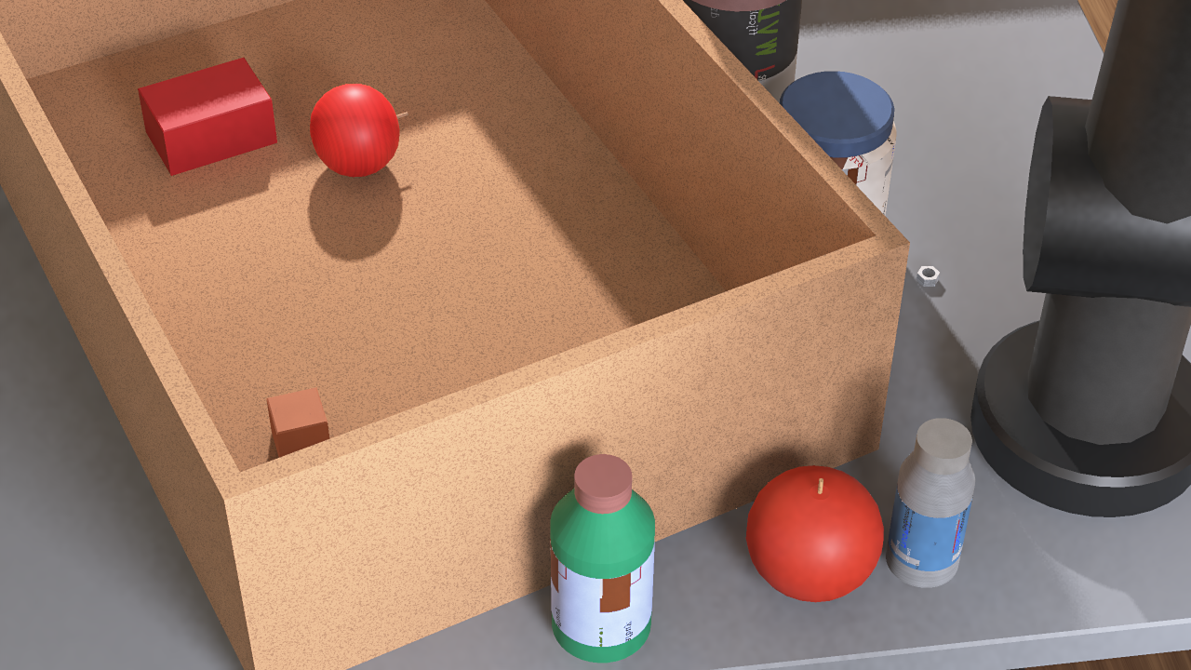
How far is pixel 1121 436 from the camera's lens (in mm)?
1224

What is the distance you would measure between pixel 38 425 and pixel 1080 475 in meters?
0.626

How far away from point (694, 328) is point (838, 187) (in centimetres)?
13.9

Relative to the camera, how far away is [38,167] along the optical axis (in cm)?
122.6

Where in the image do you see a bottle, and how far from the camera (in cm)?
[931, 505], 114.5 cm

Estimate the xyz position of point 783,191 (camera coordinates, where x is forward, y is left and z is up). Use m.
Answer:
(1.239, -0.112, 0.085)

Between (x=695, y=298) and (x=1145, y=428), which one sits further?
(x=695, y=298)

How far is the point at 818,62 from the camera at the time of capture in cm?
154.0

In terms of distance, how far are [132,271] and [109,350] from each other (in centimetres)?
16.9

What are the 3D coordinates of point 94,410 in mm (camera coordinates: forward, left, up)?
(1289, 309, -47)

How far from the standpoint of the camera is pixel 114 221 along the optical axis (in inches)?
55.41

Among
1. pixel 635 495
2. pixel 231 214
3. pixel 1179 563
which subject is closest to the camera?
pixel 635 495

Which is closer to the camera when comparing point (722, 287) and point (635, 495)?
point (635, 495)

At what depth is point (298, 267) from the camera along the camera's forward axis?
1.377 m

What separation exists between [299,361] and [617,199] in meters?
0.254

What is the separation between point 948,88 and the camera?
4.986 ft

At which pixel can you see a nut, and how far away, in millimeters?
(930,273), 1377 millimeters

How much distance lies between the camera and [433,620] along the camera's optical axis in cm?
116.2

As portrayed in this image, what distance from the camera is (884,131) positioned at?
1.312 metres
